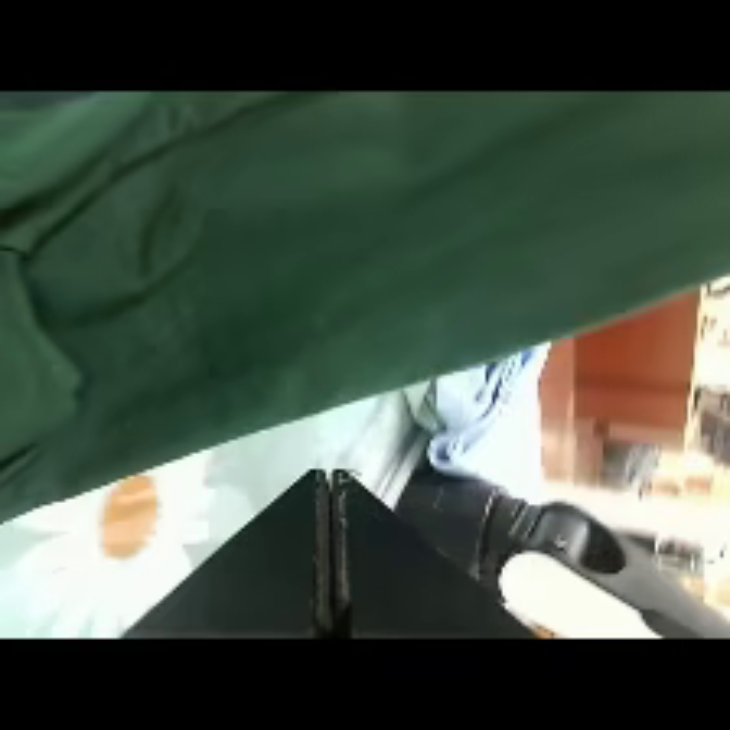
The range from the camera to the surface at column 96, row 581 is 333 mm.
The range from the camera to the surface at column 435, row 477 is 625 mm.
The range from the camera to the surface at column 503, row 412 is 640 mm.
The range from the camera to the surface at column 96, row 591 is 333 mm.
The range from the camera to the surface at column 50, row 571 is 309 mm.
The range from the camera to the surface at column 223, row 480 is 410 mm.
